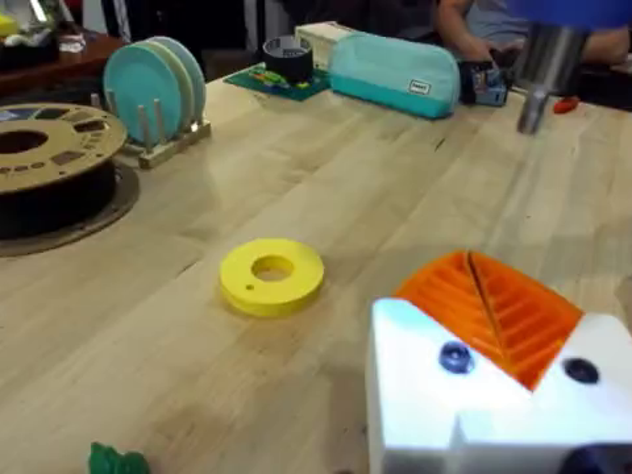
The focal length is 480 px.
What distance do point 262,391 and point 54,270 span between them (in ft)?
0.754

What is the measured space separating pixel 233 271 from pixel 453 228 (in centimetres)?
23.8

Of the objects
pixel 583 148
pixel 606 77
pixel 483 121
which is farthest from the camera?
pixel 606 77

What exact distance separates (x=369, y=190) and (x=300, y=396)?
297 mm

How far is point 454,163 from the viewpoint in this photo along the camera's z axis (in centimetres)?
62.9

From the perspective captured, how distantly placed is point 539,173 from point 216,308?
1.501 feet

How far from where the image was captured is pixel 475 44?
1.352 m

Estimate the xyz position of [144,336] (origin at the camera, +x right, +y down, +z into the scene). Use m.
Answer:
(-0.130, 0.076, 0.375)

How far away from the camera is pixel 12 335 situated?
37.5 centimetres

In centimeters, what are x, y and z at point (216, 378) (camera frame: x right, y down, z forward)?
(-7.0, 10.0, 34.3)

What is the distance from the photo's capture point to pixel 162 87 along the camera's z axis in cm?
59.0

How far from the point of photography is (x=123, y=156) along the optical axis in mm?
611

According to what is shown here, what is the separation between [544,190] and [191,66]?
18.22 inches

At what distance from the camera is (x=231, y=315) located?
0.394 meters

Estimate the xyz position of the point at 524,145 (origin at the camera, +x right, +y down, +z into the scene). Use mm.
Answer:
(306, -134, 685)

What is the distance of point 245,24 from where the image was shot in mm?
2669

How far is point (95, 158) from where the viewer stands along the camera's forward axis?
46.4 centimetres

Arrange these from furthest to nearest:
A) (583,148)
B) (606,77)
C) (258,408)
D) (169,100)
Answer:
1. (606,77)
2. (583,148)
3. (169,100)
4. (258,408)

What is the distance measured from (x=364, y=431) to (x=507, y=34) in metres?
1.409

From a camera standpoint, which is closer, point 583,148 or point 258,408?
point 258,408

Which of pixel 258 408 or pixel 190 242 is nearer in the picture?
pixel 258 408

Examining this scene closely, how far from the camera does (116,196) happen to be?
0.530 metres

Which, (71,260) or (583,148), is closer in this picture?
(71,260)
